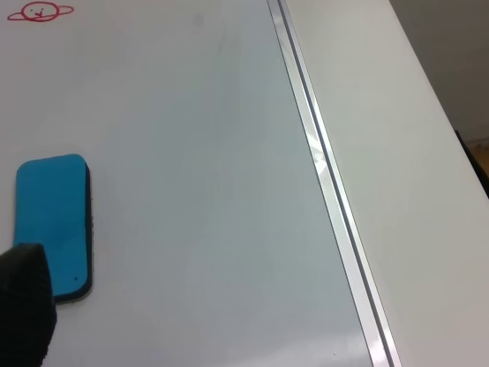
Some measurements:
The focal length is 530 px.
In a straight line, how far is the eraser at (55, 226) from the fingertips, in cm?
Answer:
32.1 cm.
